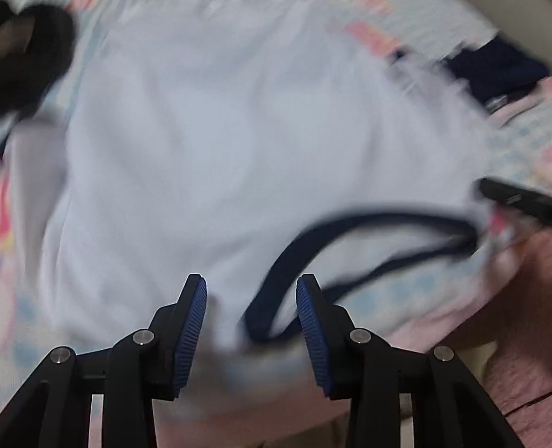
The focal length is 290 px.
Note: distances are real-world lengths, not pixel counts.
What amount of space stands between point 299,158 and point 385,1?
638mm

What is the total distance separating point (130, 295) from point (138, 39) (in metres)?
0.33

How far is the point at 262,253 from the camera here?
155mm

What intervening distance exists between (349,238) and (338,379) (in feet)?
0.38

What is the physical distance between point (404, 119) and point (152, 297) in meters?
0.26

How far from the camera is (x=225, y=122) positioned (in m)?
0.20

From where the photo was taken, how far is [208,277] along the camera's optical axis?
14.0cm

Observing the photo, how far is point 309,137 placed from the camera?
0.21 meters

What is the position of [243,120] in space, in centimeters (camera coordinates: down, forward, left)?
(-7.6, 20.3, 2.3)

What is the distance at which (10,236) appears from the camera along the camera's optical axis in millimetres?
128

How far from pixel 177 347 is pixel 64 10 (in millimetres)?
508

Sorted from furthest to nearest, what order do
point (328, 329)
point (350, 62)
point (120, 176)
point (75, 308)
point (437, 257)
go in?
1. point (350, 62)
2. point (437, 257)
3. point (120, 176)
4. point (75, 308)
5. point (328, 329)

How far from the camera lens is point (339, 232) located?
17.5cm

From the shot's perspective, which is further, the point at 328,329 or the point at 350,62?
the point at 350,62

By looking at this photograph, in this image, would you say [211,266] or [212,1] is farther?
[212,1]

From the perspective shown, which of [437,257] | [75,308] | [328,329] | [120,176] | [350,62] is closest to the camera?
[328,329]

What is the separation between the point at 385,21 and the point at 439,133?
1.378ft

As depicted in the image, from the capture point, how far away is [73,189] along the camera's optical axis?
0.15 meters

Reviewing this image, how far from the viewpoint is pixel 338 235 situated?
17.4cm

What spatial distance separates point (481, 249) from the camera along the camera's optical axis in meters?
0.20

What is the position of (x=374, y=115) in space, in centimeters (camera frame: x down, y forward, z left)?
(-9.8, 24.2, -9.3)

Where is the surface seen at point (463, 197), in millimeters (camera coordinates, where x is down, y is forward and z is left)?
(-21, 211, -163)
